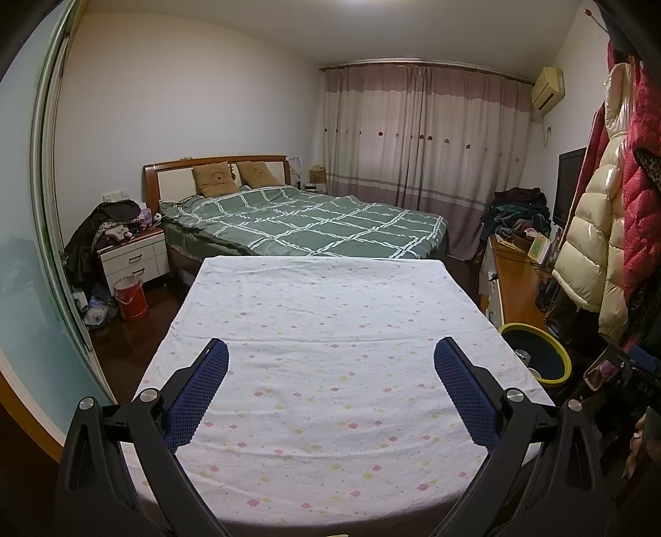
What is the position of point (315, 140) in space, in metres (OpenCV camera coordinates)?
(-0.196, -2.026, 3.530)

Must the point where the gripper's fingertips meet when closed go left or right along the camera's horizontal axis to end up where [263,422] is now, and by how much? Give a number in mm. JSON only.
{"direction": "left", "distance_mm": 75}

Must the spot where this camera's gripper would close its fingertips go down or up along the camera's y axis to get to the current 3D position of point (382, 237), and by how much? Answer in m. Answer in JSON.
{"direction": "up", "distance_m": 0.246}

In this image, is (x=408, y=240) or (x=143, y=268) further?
(x=143, y=268)

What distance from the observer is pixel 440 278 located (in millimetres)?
614

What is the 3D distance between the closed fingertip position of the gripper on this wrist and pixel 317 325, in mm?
312

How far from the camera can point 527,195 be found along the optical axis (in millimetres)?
2003

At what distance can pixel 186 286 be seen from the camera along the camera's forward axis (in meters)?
1.87

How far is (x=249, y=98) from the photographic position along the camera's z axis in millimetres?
2369

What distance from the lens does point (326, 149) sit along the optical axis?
3.48 m

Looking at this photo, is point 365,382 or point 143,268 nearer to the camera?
point 365,382

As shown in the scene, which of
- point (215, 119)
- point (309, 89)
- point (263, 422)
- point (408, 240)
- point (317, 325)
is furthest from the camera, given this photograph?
point (309, 89)

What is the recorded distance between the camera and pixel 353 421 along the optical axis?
265 mm

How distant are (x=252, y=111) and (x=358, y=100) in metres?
1.52

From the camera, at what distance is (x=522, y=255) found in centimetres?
155.5

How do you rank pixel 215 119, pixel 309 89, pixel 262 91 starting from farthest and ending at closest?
1. pixel 309 89
2. pixel 262 91
3. pixel 215 119

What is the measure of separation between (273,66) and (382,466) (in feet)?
12.09

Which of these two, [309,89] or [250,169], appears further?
[309,89]

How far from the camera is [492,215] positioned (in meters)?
2.12

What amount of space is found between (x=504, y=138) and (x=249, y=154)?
10.252 ft

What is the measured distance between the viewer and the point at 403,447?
23.0 cm

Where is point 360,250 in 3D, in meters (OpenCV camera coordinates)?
(0.161, -0.111, 1.253)

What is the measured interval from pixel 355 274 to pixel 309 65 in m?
3.83

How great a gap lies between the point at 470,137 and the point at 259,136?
8.538 feet

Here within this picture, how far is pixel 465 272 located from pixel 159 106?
12.030 feet

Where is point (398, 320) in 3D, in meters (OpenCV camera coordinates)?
(0.133, 0.089, 0.464)

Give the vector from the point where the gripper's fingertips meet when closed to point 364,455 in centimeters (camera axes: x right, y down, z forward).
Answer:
(4.0, 16.3, 9.2)
